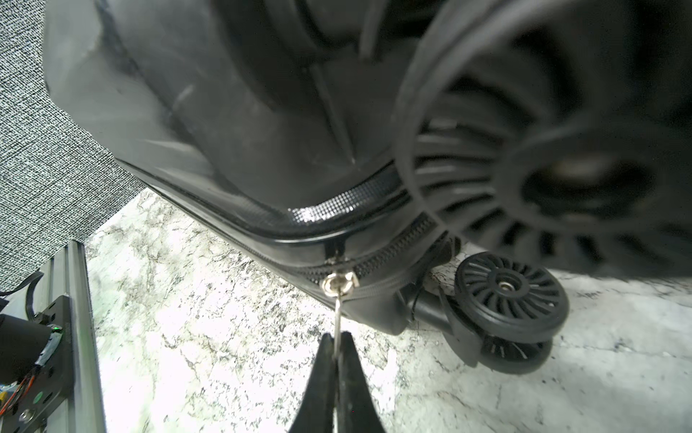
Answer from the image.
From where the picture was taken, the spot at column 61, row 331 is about 33.6 centimeters away.
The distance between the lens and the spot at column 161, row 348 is 26.7 centimeters.
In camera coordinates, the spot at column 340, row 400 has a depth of 7.1 centimeters.
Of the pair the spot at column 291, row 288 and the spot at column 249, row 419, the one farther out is the spot at column 291, row 288.
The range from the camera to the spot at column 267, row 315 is 24.0 centimeters.
